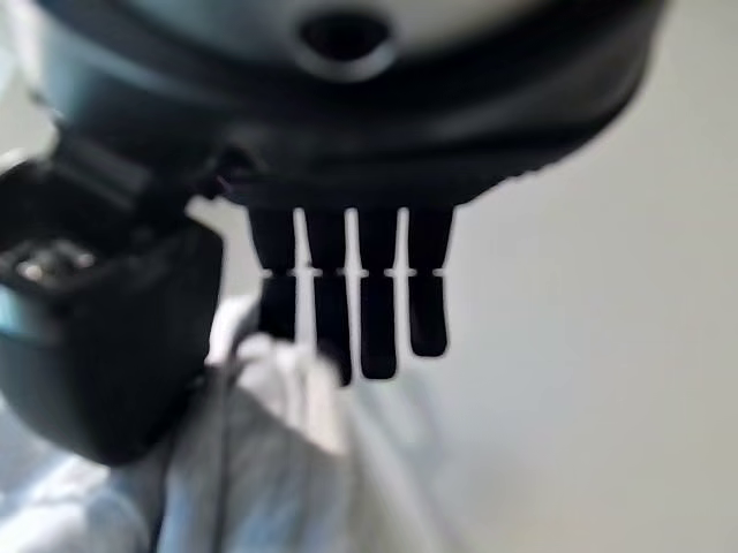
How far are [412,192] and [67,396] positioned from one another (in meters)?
0.07

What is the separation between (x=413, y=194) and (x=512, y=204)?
0.51m

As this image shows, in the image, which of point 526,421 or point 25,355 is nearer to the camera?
point 25,355

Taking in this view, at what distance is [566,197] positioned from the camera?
48.5 centimetres

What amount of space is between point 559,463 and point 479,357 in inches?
5.93

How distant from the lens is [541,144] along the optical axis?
6.0 centimetres

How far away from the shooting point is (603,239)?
17.51 inches

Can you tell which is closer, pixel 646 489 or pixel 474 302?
pixel 646 489

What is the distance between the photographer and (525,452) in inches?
16.81

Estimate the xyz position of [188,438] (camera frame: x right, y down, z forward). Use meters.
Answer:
(-0.042, 0.035, 0.081)

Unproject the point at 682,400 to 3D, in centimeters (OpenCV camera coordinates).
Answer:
(33.1, 11.8, 36.5)

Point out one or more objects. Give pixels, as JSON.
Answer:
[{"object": "cloth", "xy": [277, 460]}]

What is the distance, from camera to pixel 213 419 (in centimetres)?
8.5

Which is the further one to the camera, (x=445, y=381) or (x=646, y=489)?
(x=445, y=381)

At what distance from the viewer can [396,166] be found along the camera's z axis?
0.199ft

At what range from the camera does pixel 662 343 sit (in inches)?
15.33

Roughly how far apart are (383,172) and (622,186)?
520 mm

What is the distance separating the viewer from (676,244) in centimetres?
40.7
